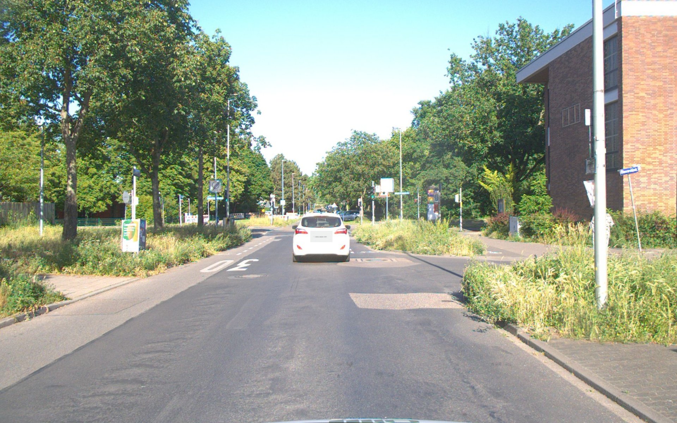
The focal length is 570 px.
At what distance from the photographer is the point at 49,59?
44.2 feet

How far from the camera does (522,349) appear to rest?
6341 millimetres

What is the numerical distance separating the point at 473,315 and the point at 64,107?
14.2 m

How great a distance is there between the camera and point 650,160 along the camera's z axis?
82.7ft

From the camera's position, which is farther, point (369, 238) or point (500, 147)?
point (500, 147)

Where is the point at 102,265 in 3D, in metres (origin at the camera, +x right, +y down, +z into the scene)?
(-6.04, 1.38, 14.21)

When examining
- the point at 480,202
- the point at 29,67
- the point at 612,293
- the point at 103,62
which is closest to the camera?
the point at 612,293

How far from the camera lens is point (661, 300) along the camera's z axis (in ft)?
22.4

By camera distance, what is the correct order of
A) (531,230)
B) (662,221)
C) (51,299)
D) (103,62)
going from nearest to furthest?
(51,299) < (103,62) < (662,221) < (531,230)

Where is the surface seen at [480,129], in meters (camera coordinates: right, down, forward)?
(10.00, -5.46, 41.71)

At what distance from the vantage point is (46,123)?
20142mm

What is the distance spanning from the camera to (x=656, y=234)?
20742mm

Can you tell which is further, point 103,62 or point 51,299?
point 103,62

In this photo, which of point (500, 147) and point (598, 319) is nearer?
point (598, 319)

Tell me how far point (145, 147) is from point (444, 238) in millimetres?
16625

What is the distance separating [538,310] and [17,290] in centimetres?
791

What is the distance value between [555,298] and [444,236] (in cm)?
1381

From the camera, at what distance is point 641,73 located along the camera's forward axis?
25.2 metres

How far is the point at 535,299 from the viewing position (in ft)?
24.3

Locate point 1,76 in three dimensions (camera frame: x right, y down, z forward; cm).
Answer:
(-846, -310, 1408)

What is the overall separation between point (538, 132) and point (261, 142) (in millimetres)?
20155

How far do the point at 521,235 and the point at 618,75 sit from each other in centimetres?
807

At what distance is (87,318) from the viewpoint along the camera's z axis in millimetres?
8676
